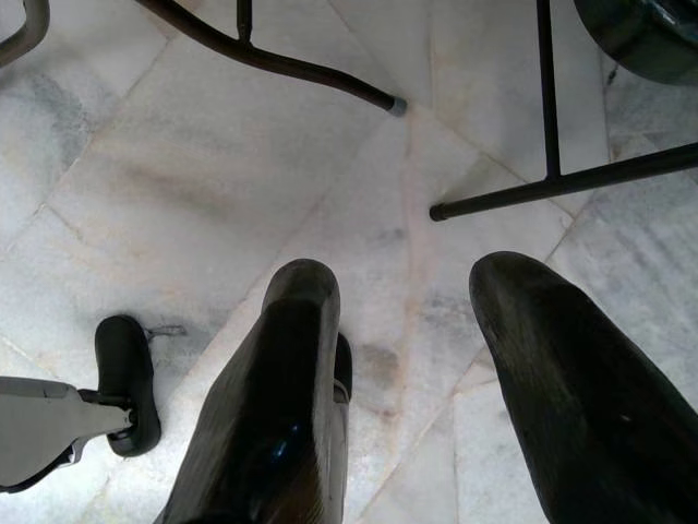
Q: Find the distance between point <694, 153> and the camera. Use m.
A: Roughly 0.38 meters.
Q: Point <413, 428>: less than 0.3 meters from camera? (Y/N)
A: N
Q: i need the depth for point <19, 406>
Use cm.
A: Point <19, 406> sits about 37 centimeters away.
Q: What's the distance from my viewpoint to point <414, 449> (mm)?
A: 635 millimeters from the camera.
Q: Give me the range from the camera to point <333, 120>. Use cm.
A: About 66 centimeters.
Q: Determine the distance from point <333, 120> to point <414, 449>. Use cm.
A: My estimate is 50 centimeters.
